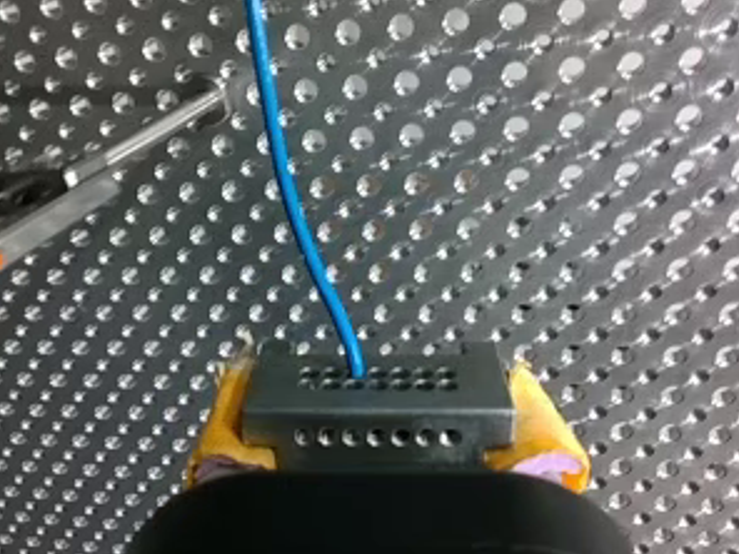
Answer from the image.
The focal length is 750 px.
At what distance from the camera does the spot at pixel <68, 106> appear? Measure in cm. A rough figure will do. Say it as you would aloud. Thirty-two centimetres.
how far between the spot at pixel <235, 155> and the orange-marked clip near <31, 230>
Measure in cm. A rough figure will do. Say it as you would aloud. Fourteen centimetres.
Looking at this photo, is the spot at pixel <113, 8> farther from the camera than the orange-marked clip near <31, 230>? Yes.
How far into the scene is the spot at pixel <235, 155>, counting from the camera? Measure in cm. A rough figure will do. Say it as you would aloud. Thirty-one centimetres.
